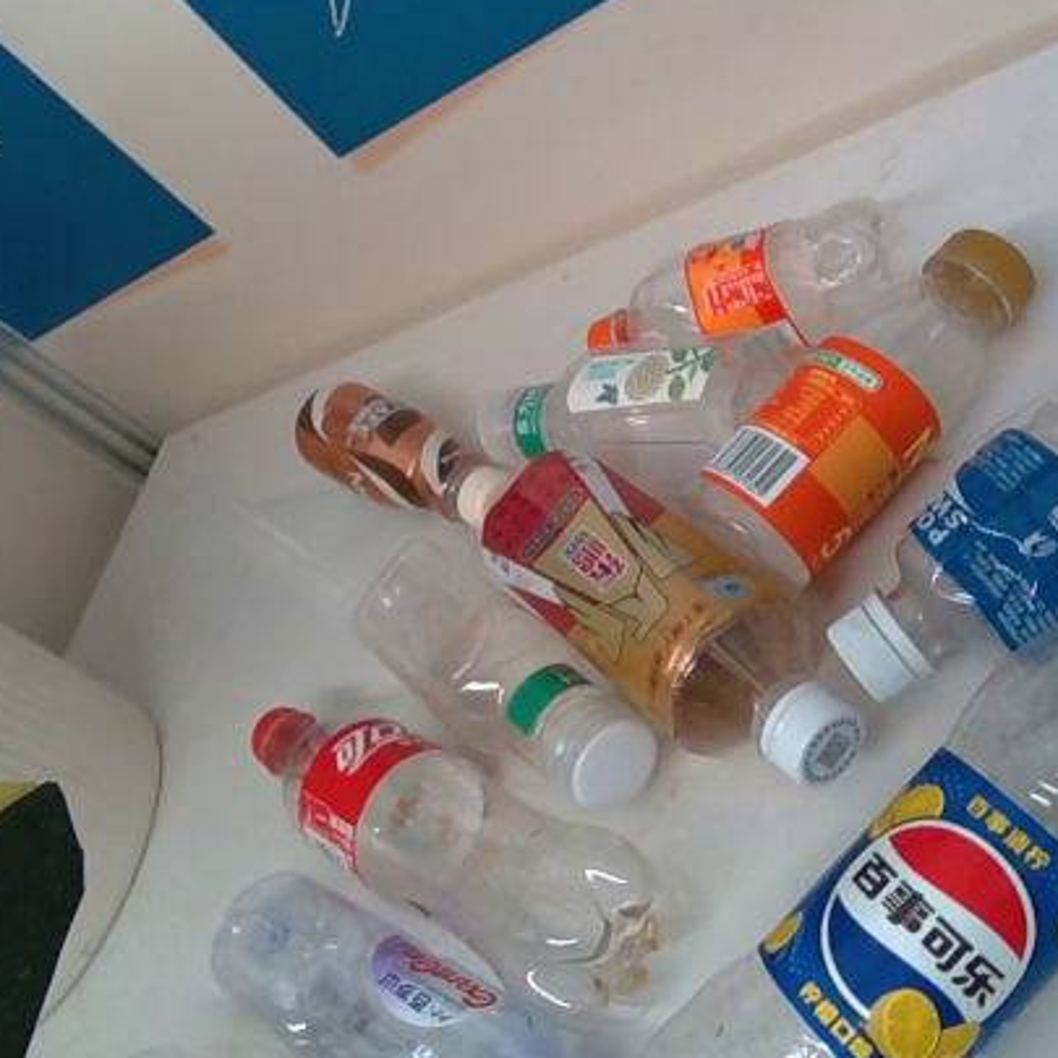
Planning a pinch grasp on the white cap at column 813, row 732: how wide is it? Measure in centimeters. Answer: 3.1
Which is nearer in depth, the white cap at column 813, row 732 or the blue label at column 936, row 928? Answer: blue label
How long would a straight line from the white cap at column 813, row 732 to the barcode at column 756, row 461 be? Measure in centimeters. Answer: 10.0
